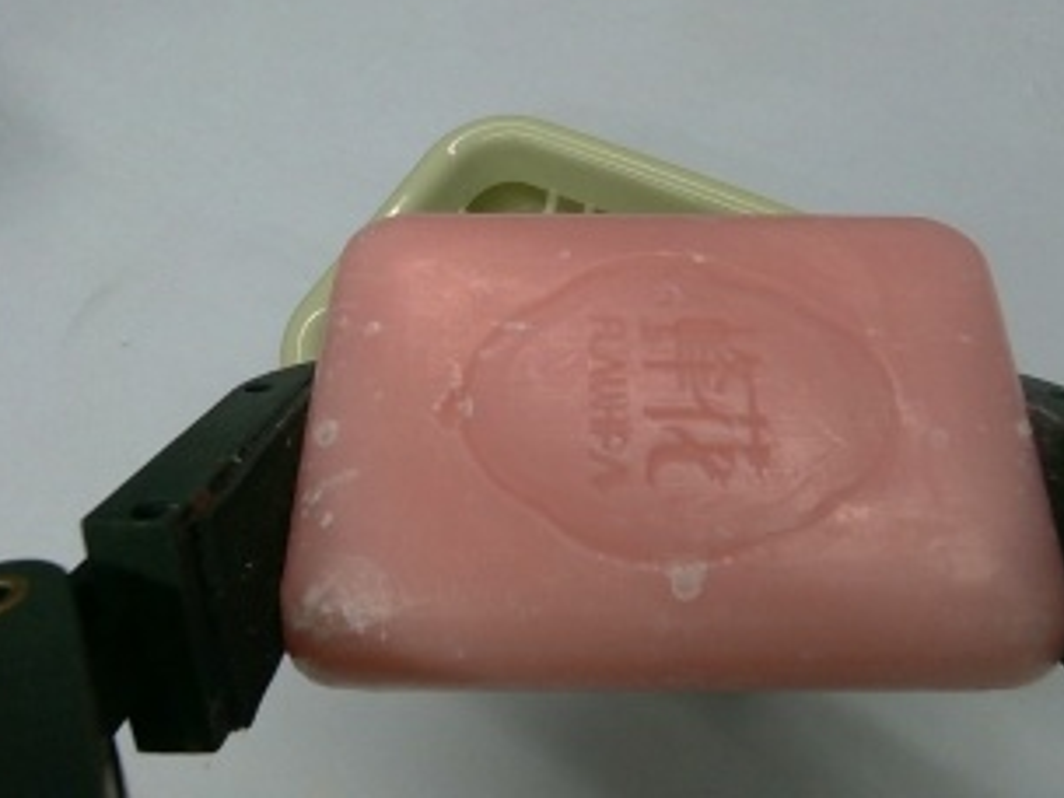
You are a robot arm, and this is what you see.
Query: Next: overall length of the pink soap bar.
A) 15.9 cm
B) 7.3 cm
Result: B) 7.3 cm
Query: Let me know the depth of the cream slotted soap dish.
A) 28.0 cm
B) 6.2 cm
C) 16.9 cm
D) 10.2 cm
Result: C) 16.9 cm
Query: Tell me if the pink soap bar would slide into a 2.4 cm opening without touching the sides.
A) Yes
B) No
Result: B) No
